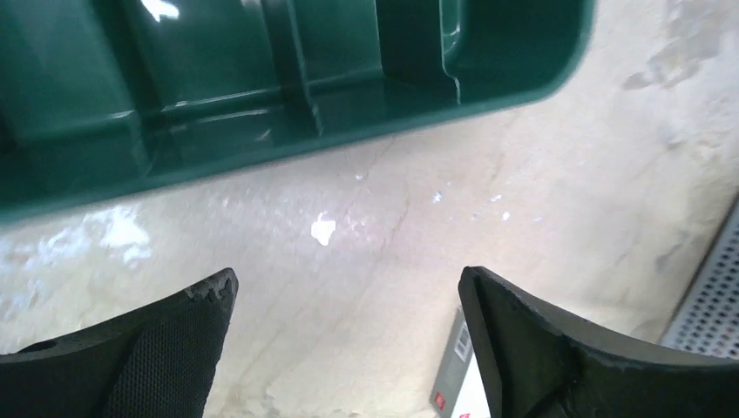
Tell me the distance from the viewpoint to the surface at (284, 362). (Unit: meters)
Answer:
About 0.27 m.
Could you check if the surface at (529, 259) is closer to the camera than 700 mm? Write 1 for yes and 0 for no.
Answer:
1
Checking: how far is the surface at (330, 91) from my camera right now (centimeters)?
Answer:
About 21 cm.
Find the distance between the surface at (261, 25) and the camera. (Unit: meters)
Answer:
About 0.18 m.
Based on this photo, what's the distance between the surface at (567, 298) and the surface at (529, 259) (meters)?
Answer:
About 0.09 m.
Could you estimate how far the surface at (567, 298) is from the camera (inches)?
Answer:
About 15 in.
